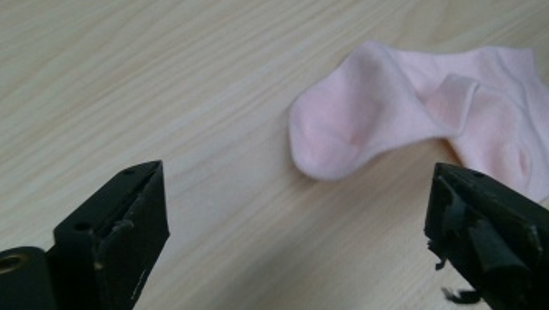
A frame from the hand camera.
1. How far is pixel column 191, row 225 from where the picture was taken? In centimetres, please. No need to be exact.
about 15 cm
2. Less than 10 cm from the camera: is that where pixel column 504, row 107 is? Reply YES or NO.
NO
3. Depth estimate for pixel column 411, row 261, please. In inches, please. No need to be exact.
about 6 in
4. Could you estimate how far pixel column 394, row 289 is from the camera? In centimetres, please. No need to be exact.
about 15 cm
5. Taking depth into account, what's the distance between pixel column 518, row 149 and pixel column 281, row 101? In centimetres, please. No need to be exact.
about 12 cm
